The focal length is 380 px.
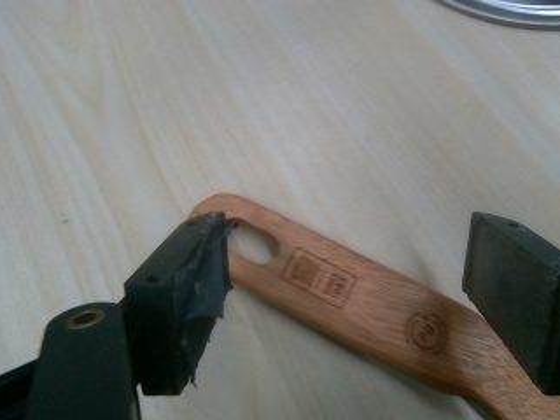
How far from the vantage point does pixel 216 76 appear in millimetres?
152

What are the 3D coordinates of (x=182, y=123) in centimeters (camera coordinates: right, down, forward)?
(-3.5, -3.2, 14.4)

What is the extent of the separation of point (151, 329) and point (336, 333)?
0.057 meters

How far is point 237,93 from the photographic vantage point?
5.83 inches

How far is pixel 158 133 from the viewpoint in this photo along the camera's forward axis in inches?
5.64

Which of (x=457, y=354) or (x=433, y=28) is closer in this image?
(x=457, y=354)

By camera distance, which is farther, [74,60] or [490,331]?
[74,60]

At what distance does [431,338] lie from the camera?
10.1 cm

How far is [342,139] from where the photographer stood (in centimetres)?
13.8

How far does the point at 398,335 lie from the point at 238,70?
0.372ft

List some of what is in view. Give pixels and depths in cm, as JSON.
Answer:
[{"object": "flat spatula handle", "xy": [354, 303], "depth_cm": 10.7}, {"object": "pale wood-grain table", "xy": [118, 105], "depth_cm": 14.9}]

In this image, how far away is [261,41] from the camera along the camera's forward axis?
15.8 centimetres

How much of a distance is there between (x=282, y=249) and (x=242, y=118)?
56 millimetres

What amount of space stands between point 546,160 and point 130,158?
5.91 inches

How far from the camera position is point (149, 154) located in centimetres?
14.0

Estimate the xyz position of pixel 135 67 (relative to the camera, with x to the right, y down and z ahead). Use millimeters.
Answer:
(-57, -57, 155)

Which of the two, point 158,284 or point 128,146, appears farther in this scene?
point 128,146

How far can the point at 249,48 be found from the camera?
6.15 inches
